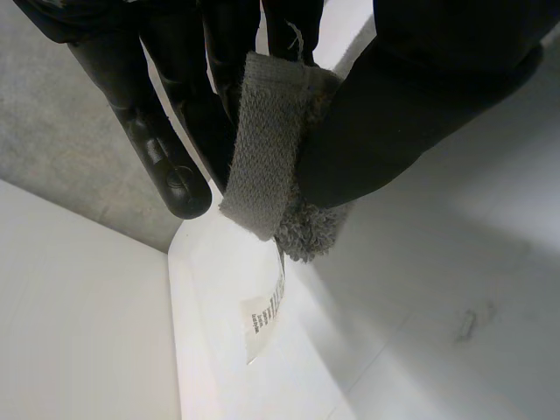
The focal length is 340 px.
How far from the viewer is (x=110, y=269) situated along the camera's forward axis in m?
0.65

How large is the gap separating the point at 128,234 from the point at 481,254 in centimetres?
62.9

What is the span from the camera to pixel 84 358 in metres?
0.42

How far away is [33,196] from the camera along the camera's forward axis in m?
0.56

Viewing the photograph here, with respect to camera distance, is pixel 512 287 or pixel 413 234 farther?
pixel 413 234

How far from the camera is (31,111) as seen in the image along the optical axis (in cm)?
53.0

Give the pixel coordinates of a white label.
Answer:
(264, 313)

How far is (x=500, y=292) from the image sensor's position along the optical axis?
0.443 feet

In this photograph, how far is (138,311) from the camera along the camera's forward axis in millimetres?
495

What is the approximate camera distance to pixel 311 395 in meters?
0.19

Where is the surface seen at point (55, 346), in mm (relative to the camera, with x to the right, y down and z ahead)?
(-276, 163, 417)

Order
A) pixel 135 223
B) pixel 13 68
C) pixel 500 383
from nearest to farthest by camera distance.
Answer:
pixel 500 383, pixel 13 68, pixel 135 223

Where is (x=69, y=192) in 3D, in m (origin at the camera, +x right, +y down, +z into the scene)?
(-0.363, -0.034, 0.586)

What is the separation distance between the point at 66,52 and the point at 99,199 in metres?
0.24

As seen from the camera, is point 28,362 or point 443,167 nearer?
point 443,167

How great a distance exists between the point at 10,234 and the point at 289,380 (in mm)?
580

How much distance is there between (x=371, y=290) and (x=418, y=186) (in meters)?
0.06

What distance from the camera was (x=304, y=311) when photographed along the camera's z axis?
22.5 cm
